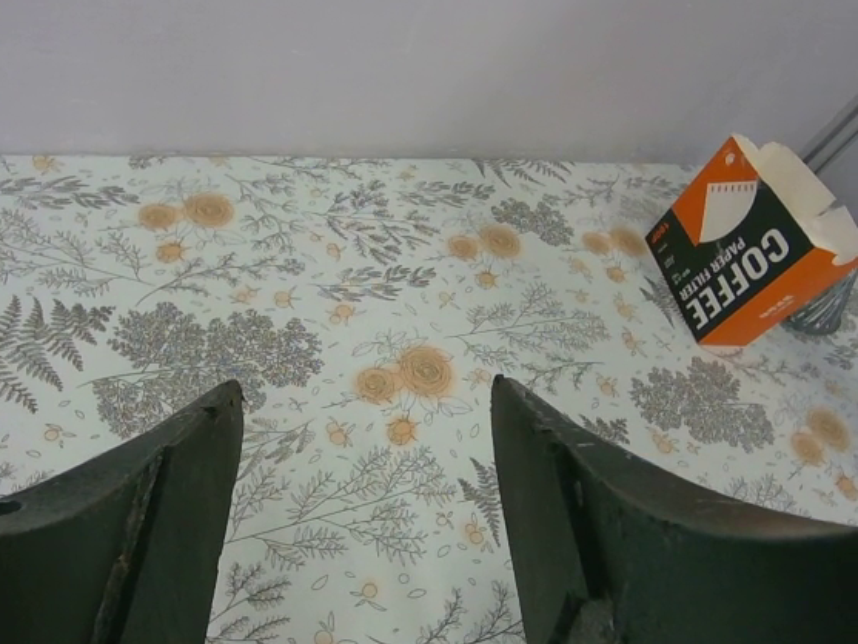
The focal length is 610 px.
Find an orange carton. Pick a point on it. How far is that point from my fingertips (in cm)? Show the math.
Where the fingertips would meet: at (366, 399), depth ≈ 14.9 cm
Orange carton: at (757, 236), depth ≈ 48.8 cm
Forward = object depth - fingertip depth = 48.8 - 14.9 = 33.9 cm
Right of the fingertips ≈ 31.5 cm
Down from the fingertips ≈ -8.7 cm
Distance = sqrt(forward^2 + right^2 + down^2) = sqrt(33.9^2 + 31.5^2 + (-8.7)^2) = 47.1 cm
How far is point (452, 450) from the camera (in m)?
0.42
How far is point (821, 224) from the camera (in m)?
0.47
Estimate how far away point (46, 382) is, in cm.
37.7
